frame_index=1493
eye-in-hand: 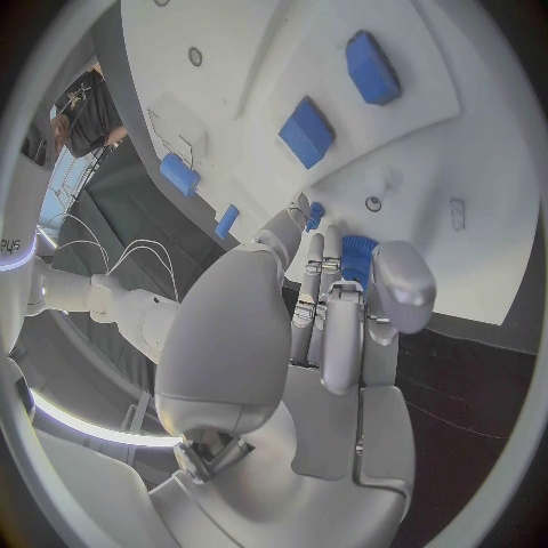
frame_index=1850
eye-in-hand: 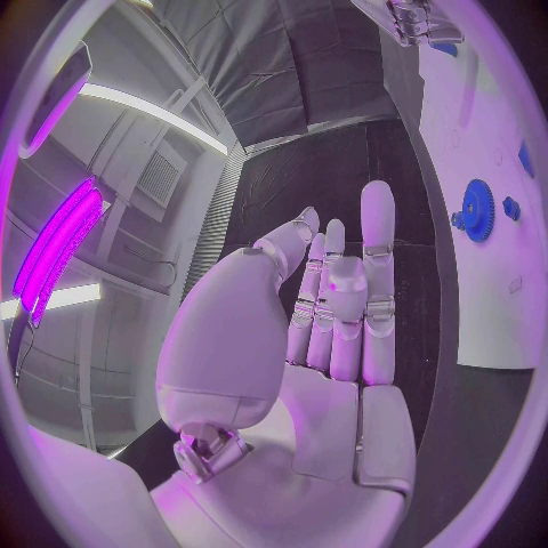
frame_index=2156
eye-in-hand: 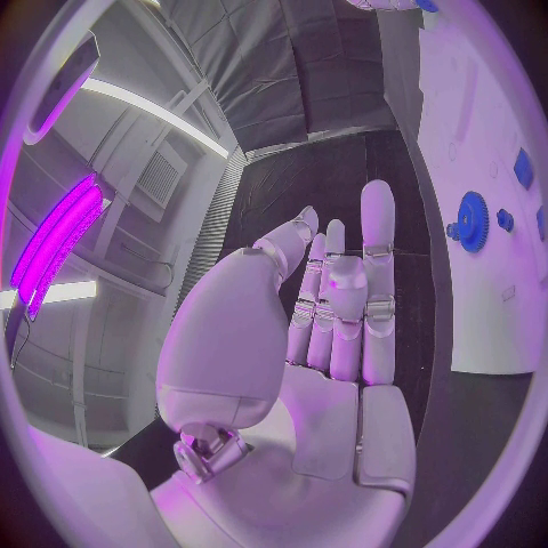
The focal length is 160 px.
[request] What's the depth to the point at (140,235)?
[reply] 1.335 meters.
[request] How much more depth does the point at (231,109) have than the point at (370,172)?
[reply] 0.119 meters.
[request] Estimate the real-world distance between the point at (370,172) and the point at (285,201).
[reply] 0.571 meters.
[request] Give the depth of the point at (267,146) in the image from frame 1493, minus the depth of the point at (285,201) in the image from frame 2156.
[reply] -0.896 meters.
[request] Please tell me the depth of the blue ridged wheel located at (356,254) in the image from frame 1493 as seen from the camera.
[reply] 0.119 meters.
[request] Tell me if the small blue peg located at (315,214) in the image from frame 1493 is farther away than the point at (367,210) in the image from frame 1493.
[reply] Yes.
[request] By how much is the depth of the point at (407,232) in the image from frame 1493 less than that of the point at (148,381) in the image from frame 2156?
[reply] 1.180 meters.
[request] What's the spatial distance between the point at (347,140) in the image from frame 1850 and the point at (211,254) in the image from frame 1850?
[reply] 1.267 meters.
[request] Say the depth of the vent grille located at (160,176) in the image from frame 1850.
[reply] 1.394 meters.
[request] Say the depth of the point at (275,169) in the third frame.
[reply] 1.114 meters.
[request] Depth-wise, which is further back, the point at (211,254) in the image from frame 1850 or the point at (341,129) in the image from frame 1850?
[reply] The point at (211,254) in the image from frame 1850.
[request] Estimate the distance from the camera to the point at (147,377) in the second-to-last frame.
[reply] 1.266 meters.
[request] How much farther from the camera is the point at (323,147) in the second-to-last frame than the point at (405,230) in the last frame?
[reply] 0.269 meters.
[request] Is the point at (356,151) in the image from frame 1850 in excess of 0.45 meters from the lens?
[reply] Yes.
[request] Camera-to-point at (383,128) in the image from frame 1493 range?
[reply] 0.046 meters.
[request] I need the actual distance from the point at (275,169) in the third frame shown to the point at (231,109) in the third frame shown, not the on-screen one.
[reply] 0.533 meters.
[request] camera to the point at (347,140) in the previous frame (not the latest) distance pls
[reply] 0.841 meters.
